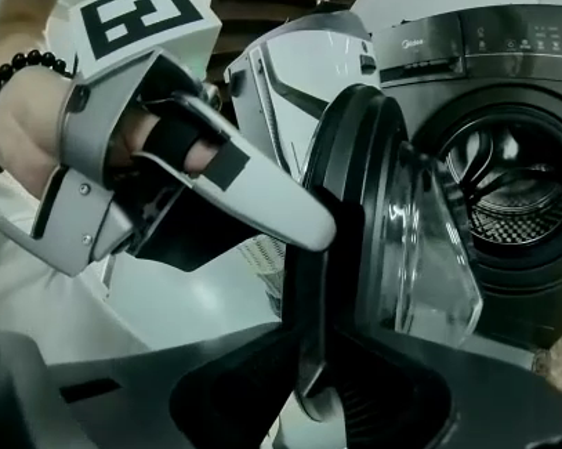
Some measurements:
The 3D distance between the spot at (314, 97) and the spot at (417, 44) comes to 43.1 cm.
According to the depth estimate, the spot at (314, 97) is 66.8 cm from the camera.
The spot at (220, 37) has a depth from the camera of 119.4 cm.
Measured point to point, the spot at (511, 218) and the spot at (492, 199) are 11.3 cm apart.
